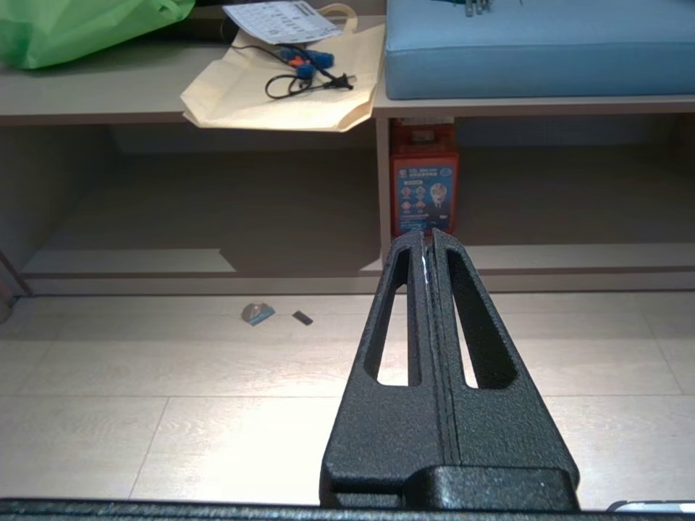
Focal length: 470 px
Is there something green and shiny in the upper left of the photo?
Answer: Yes, there is.
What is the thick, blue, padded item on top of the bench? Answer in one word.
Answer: Cushion
Going by depth from the camera, is pixel x=641, y=142 the nearer one relative to pixel x=633, y=331?
Answer: No.
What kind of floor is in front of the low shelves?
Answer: The floor is pale with a light wood-grain look and thin seams.
Find the distance between pixel x=442, y=218 and the camera.
Answer: 99.9 cm.
What is the distance between the camera and the shoe shelf at pixel x=607, y=257?
Answer: 94.9 cm.
